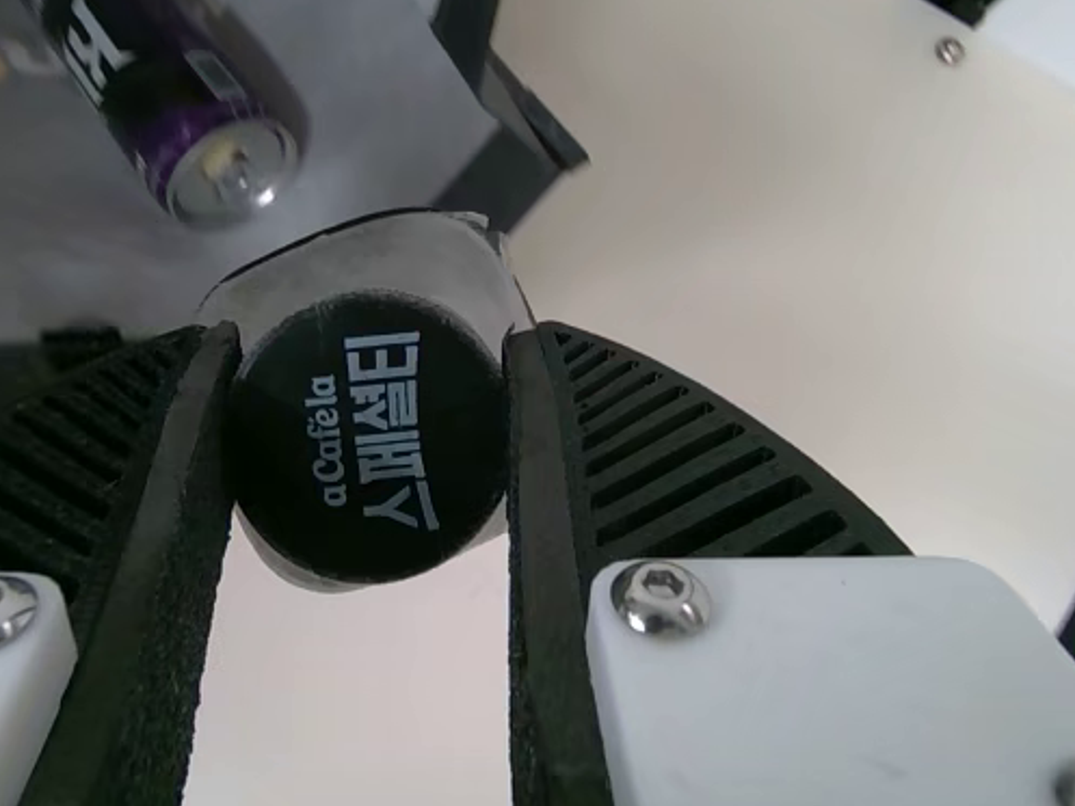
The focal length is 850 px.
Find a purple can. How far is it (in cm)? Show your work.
Pixel: (204, 141)
Edge pixels: (96, 107), (196, 24)
Size in the image = √((196 − 96)² + (107 − 24)²) = 130 px
Real size ≈ 4.9 cm
Depth = focal length × real size / size in the image = 850 × 4.9 / 130 = 32.0 cm
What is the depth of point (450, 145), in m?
0.301
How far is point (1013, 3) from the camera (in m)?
0.387
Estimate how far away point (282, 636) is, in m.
0.341
